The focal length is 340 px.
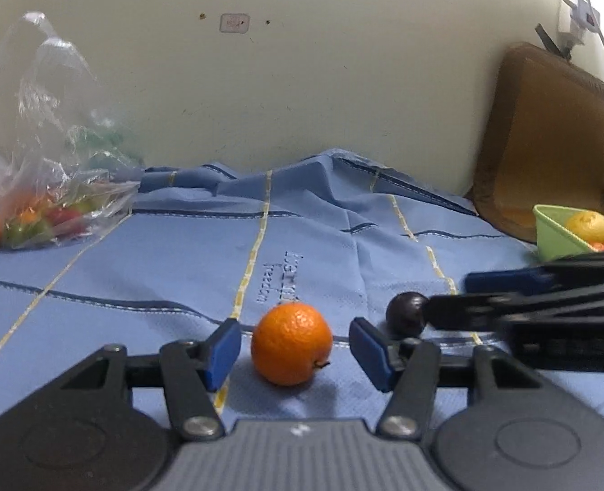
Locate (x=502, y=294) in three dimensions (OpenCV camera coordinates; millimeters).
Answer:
(97, 24, 140)

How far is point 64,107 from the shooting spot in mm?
253

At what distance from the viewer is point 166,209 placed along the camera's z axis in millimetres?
346

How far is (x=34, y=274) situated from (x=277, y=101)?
1.074 feet

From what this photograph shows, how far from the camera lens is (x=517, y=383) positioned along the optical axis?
2.74 inches

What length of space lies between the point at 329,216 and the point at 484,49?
33.3 centimetres

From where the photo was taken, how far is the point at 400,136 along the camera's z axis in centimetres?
42.0

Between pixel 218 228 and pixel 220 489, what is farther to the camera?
pixel 218 228

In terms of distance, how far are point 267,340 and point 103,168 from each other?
0.286 meters

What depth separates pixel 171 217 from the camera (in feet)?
1.086

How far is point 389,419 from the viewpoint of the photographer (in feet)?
0.198

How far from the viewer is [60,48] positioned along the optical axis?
0.197m

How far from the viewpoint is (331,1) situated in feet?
1.069

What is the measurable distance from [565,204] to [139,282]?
63.6 centimetres

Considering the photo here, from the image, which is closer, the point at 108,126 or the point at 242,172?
the point at 108,126

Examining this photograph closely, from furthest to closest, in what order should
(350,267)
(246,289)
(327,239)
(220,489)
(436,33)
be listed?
(436,33) > (327,239) > (350,267) > (246,289) > (220,489)

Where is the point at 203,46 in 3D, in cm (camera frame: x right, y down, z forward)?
(-11.8, -23.9, 33.9)
